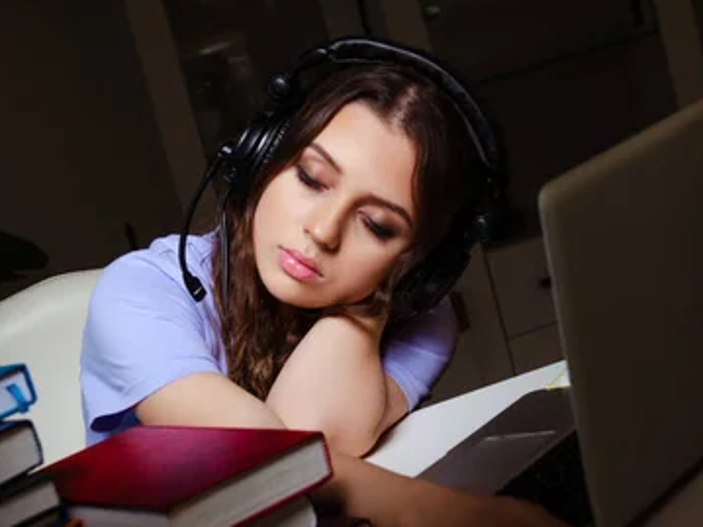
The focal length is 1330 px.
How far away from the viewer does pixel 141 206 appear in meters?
3.24

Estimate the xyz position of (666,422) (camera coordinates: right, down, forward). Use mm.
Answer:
(207, 105, 891)

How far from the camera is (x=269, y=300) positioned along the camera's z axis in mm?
1294

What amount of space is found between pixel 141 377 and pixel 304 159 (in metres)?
0.24

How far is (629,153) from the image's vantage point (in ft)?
2.81

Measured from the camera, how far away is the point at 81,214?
10.6ft

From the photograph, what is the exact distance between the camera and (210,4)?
301 centimetres

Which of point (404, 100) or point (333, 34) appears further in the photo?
point (333, 34)

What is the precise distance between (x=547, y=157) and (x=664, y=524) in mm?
2509

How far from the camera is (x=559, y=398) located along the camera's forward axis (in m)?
1.15

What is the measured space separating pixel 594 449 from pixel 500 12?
98.9 inches

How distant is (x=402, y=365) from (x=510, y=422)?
269 mm

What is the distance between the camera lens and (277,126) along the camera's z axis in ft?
4.09

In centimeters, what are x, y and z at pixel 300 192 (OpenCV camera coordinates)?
(-5, -6, 119)

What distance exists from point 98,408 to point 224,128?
6.15ft

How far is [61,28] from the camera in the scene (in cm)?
316

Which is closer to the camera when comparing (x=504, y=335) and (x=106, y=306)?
(x=106, y=306)

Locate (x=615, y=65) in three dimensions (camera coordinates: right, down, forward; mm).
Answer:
(640, -480, 3285)

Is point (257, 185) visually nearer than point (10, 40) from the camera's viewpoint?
Yes

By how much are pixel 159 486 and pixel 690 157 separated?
0.43 m

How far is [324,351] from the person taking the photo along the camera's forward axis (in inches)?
49.8
